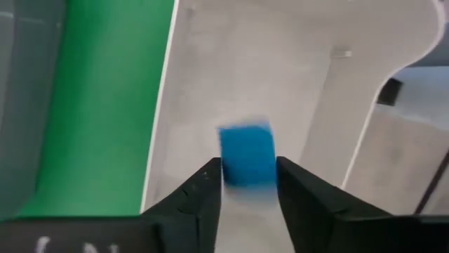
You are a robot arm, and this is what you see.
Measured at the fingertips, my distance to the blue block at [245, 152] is 17 millimetres.
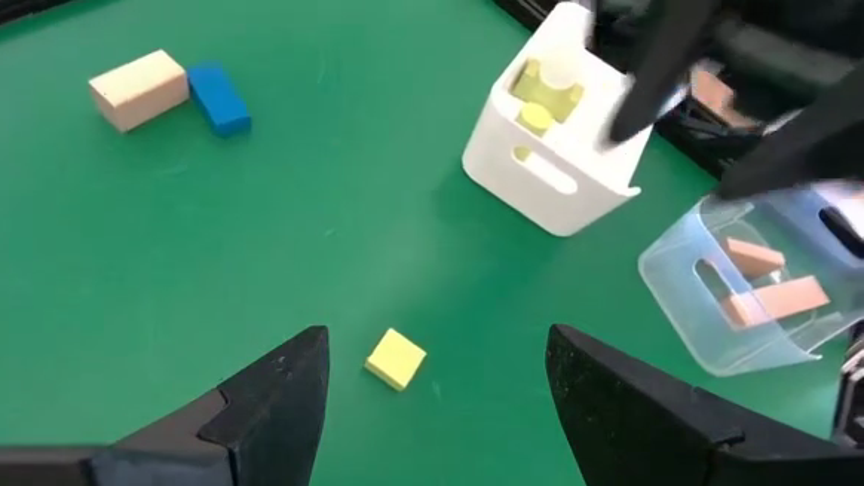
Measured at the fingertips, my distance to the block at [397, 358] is 219 millimetres.
